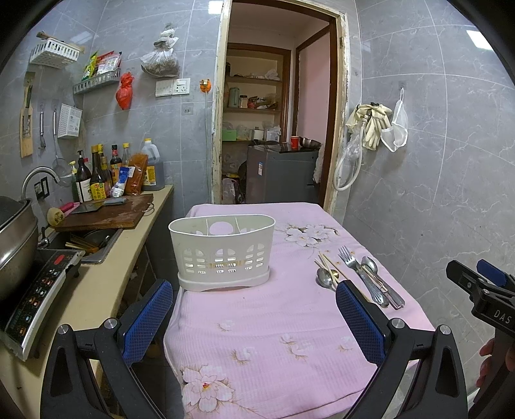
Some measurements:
Say which is more distant from the camera: the silver spoon at pixel [397, 303] or the printed flower at pixel [303, 239].
the printed flower
Say which is more distant from the camera: the white utensil holder at pixel [211, 259] or the pink floral cloth.
the white utensil holder
narrower than 0.08 metres, the white utensil holder at pixel [211, 259]?
no
Determine the distance from the printed flower at pixel [303, 239] to the pink floral cloth at pixel [274, 349].
0.355 metres
